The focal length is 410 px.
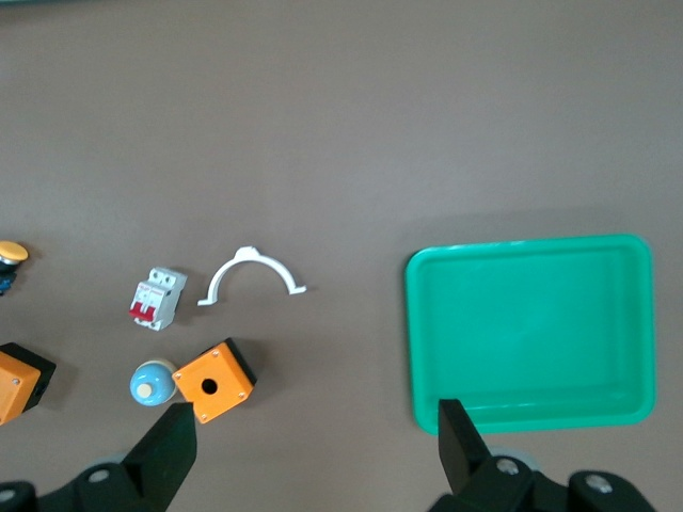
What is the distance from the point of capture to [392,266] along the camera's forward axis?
581mm

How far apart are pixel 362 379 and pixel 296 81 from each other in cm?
42.8

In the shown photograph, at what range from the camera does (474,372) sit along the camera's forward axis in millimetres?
586

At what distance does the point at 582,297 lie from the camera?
0.58m

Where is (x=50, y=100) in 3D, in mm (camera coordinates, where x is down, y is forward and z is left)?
(-221, 575, 412)

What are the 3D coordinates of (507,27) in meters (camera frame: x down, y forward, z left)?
(-0.314, 0.556, -0.222)

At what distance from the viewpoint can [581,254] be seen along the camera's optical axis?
0.57 m

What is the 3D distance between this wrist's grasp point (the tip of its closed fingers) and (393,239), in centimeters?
43.1

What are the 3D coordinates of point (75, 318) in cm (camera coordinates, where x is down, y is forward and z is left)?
(8.8, 59.6, 39.1)

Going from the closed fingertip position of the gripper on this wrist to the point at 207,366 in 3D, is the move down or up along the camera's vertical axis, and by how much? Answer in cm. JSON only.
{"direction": "down", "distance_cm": 8.1}

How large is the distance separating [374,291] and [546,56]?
0.40 metres

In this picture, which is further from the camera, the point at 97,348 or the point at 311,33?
the point at 97,348

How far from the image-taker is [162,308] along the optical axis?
0.54 m

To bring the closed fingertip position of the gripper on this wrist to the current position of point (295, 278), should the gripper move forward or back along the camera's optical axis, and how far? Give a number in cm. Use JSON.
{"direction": "forward", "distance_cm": 42.2}

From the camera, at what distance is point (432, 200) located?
1.881ft

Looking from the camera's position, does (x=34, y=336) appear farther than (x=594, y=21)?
Yes

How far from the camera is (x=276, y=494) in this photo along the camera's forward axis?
607mm

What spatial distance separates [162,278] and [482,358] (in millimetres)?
455

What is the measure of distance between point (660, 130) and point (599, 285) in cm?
22.7

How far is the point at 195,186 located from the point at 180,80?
0.483 ft

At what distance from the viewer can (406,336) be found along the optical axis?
1.925ft

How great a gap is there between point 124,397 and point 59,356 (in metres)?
0.11

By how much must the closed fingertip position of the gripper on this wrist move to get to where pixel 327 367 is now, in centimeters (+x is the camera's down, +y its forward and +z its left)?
(9.8, 42.9, 1.3)

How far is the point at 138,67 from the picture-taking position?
570 mm
